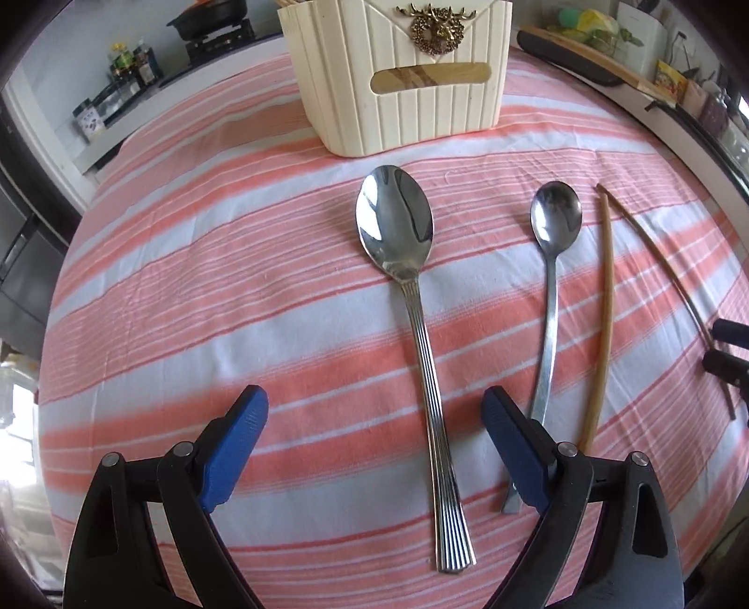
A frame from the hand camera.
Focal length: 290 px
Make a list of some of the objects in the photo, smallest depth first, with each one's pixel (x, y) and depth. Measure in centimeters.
1. silver metal spoon: [556, 217], 13.8 cm
2. silver metal spoon: [394, 217], 14.4 cm

